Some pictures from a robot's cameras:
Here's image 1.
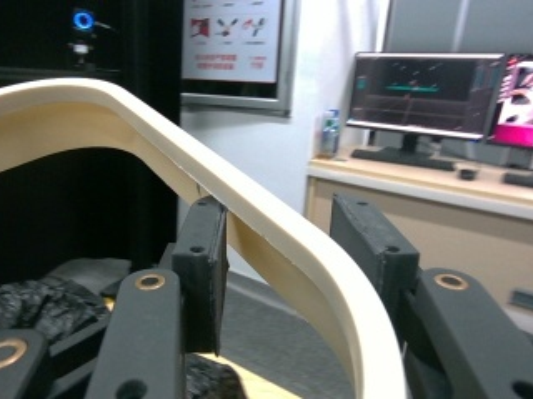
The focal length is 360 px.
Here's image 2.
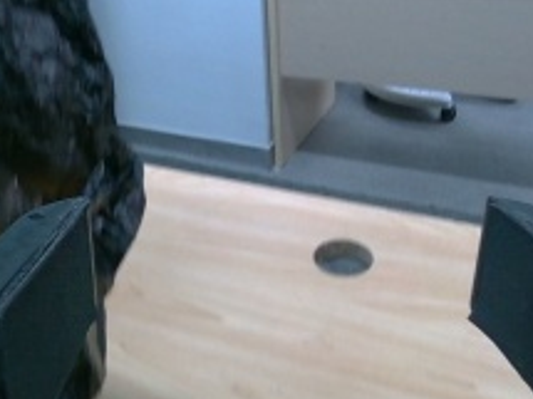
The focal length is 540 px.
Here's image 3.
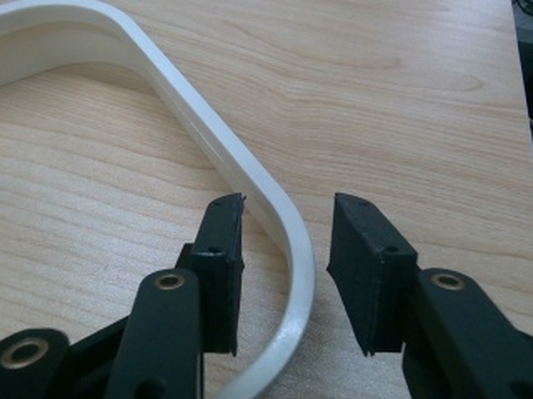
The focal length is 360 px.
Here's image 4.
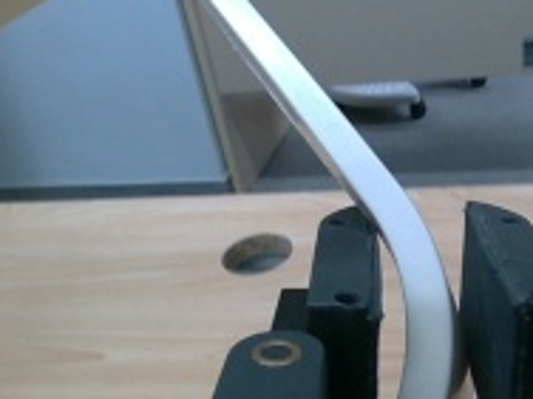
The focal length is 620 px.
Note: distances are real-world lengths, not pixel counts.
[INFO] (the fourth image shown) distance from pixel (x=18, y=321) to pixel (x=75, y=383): 9 cm.
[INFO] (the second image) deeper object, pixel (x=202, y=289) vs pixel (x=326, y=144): Pixel (x=326, y=144).
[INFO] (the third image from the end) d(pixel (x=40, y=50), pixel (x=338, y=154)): 169 cm.
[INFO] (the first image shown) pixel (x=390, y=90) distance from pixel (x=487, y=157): 66 cm.
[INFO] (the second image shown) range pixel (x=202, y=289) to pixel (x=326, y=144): 153 cm.
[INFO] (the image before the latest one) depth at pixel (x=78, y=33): 16 cm.
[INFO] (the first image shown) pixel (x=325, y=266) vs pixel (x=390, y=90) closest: Pixel (x=325, y=266).
